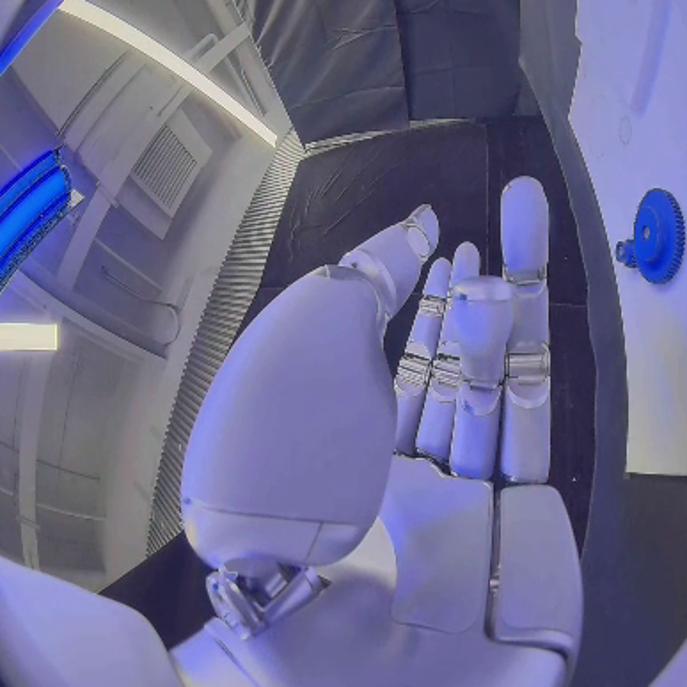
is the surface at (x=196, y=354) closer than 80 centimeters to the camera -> No
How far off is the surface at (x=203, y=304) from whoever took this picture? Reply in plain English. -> The distance between the lens and the surface at (x=203, y=304) is 126.0 centimeters.
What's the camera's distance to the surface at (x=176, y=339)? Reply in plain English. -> Relative to the camera, the surface at (x=176, y=339) sits at a depth of 126.4 centimeters.
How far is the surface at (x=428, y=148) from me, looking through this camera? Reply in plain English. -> The z-distance from the camera to the surface at (x=428, y=148) is 90.5 centimeters.
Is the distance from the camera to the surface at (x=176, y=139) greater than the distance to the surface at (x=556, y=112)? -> Yes
